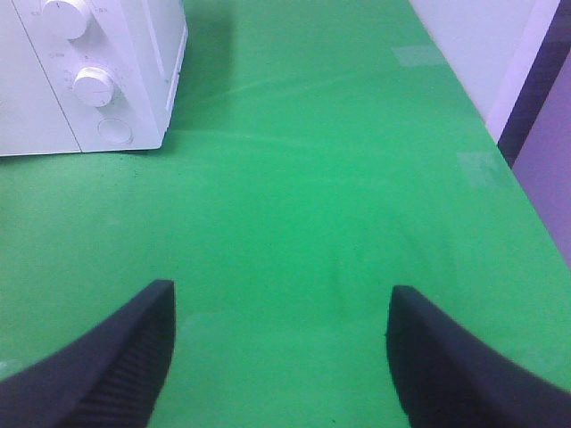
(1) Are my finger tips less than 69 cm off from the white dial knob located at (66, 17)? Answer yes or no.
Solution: Yes
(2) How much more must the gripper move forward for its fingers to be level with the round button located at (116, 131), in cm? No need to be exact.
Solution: Roughly 39 cm.
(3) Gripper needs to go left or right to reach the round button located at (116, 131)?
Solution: Left!
